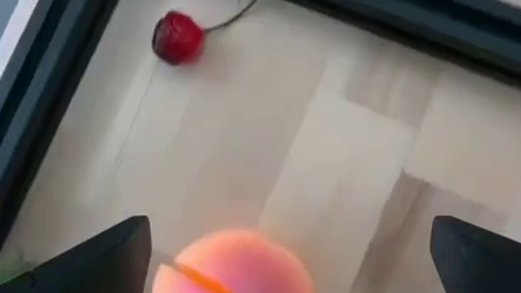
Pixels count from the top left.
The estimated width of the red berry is 0.8 inches.
